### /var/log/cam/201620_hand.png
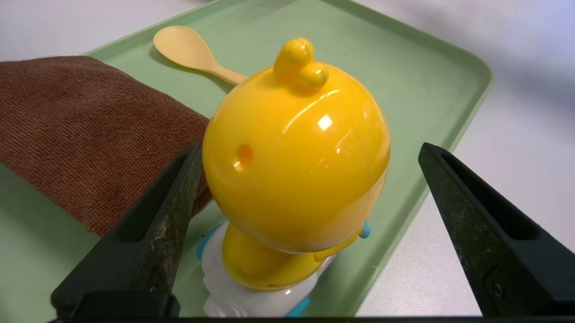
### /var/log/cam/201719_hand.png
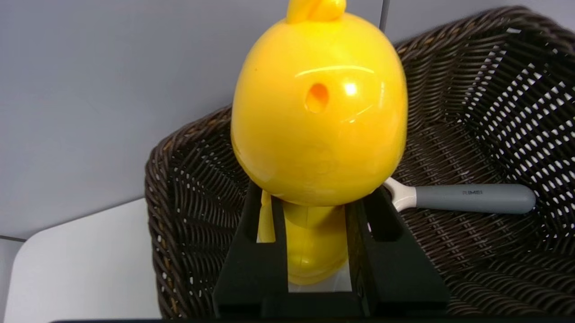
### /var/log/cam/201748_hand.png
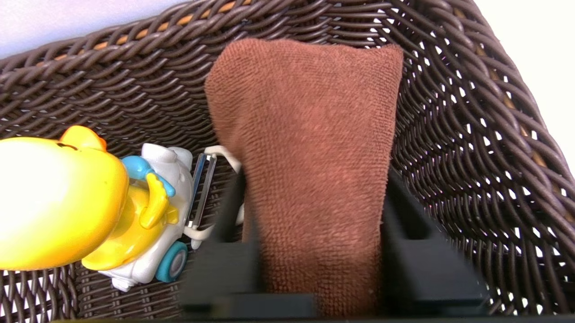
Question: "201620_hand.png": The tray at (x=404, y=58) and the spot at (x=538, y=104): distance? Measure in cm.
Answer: approx. 13.2 cm

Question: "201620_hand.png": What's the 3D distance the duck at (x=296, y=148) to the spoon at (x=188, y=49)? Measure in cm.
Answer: approx. 24.0 cm

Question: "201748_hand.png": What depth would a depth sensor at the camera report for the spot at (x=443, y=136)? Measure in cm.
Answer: approx. 14.4 cm

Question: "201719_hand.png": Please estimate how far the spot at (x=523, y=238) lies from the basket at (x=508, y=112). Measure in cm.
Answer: approx. 10.1 cm

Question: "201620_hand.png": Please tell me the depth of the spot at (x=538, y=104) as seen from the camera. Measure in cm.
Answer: approx. 27.4 cm

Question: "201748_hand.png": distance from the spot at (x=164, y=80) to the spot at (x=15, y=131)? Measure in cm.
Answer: approx. 9.3 cm

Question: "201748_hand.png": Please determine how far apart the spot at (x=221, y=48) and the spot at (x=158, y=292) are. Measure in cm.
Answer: approx. 16.3 cm

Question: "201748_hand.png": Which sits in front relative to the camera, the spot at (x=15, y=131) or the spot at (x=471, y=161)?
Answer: the spot at (x=471, y=161)

